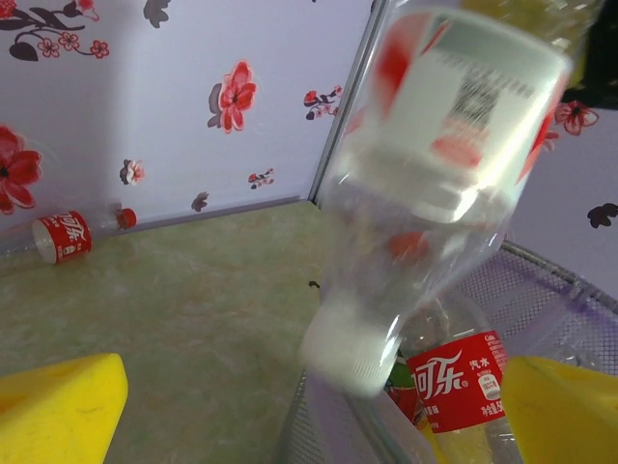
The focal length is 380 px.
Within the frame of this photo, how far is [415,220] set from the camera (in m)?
0.12

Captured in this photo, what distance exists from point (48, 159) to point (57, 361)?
25.7 cm

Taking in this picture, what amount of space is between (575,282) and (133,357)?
449 millimetres

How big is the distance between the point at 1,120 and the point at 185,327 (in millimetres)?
324

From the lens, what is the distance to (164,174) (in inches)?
24.35

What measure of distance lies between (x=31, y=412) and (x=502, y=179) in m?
0.12

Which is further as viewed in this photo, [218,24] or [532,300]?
[218,24]

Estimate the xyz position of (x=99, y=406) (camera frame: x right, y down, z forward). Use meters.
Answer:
(-0.046, 0.038, 0.082)

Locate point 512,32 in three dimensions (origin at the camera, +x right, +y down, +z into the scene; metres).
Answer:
(0.058, -0.057, 0.107)

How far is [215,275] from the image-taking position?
1.935 feet

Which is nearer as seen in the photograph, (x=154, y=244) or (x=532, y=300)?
(x=532, y=300)

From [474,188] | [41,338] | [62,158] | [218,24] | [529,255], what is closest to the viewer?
[474,188]

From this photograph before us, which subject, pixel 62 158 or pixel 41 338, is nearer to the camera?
pixel 41 338

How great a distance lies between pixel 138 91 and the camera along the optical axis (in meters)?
0.52

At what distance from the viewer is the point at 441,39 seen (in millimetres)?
110

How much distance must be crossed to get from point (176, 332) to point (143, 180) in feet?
0.84

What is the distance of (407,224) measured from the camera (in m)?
0.12

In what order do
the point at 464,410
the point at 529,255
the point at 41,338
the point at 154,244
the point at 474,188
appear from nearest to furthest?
the point at 474,188 < the point at 464,410 < the point at 529,255 < the point at 41,338 < the point at 154,244

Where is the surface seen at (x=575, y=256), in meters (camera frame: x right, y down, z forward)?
(0.417, 0.039, 0.589)

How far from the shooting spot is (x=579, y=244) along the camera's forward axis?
0.58 meters

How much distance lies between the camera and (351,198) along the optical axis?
0.12 metres

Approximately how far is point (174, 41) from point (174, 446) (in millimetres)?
493

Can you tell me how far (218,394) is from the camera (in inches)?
16.93
